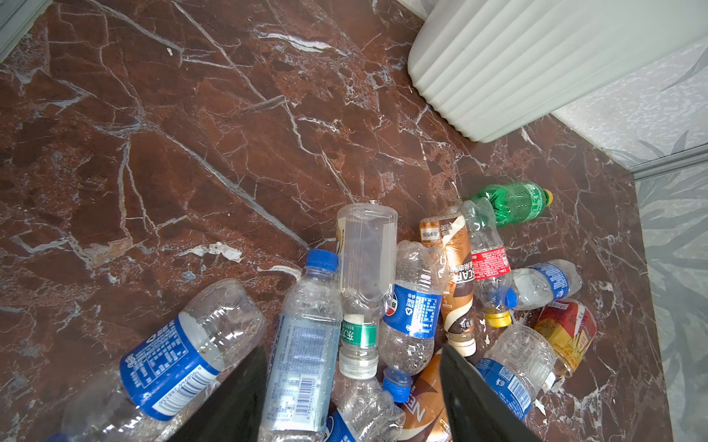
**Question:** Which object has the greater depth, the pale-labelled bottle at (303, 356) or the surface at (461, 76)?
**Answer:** the surface at (461, 76)

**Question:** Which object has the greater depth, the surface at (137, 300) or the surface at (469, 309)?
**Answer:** the surface at (469, 309)

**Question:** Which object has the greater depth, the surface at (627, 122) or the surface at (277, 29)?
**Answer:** the surface at (627, 122)

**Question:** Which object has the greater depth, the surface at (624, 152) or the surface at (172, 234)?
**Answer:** the surface at (624, 152)

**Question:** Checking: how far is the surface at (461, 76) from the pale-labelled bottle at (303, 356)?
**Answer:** 36.7 centimeters

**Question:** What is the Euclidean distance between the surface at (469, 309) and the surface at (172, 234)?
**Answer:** 33.7 centimeters

